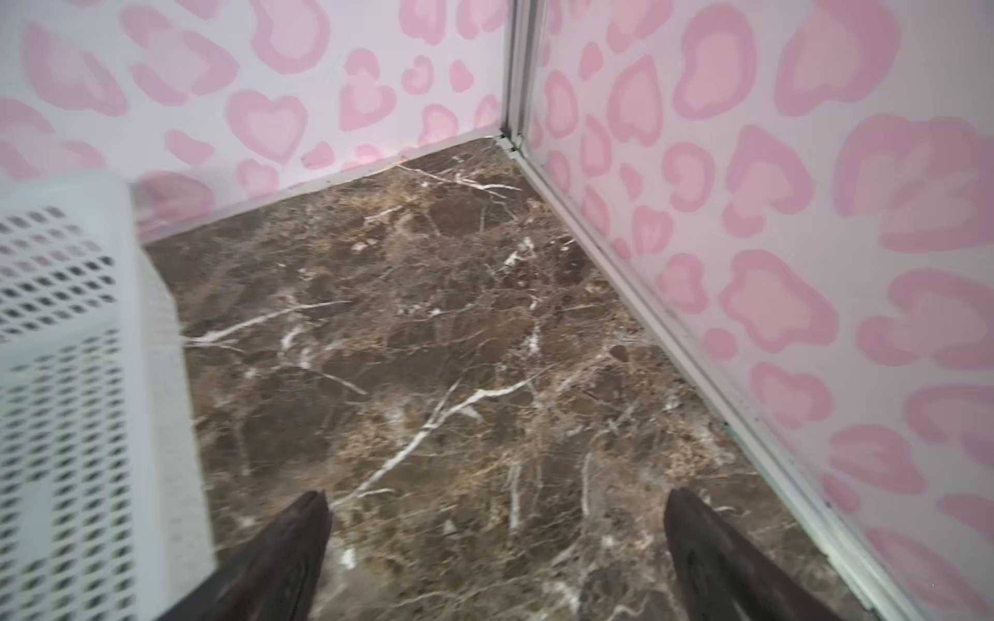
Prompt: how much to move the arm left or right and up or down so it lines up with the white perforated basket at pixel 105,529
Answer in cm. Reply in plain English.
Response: It needs 26 centimeters left and 14 centimeters down.

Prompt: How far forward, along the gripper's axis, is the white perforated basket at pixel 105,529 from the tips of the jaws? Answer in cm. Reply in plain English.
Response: 9 centimeters forward.

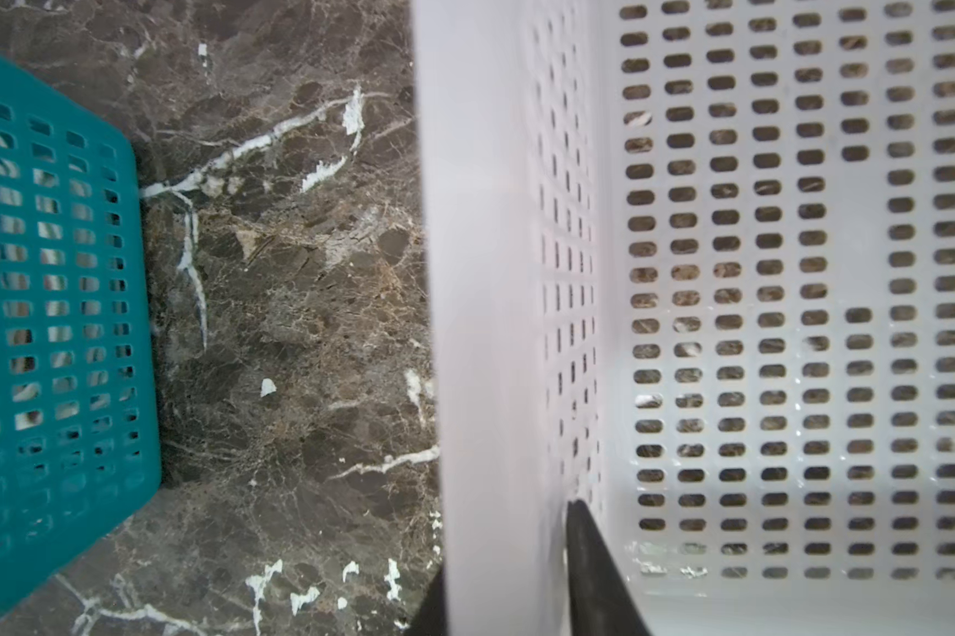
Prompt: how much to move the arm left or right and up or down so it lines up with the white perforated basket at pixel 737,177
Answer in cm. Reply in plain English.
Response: It needs 9 centimeters right and 7 centimeters up.

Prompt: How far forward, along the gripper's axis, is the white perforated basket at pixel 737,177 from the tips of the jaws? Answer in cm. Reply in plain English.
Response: 10 centimeters forward.

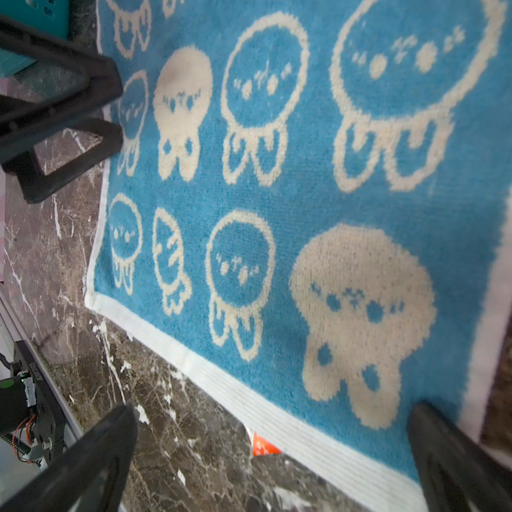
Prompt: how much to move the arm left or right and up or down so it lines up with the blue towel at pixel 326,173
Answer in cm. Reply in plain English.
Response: It needs 2 centimeters right and 6 centimeters up.

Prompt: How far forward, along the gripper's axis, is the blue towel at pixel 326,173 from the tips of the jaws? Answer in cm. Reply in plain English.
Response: 5 centimeters forward.

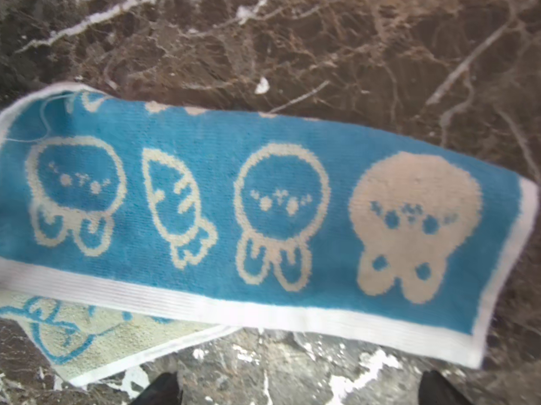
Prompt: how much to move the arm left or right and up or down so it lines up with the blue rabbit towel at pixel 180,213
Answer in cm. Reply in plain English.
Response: It needs 6 centimeters left and 2 centimeters up.

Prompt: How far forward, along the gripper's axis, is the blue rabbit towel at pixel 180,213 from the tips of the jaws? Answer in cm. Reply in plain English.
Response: 8 centimeters forward.

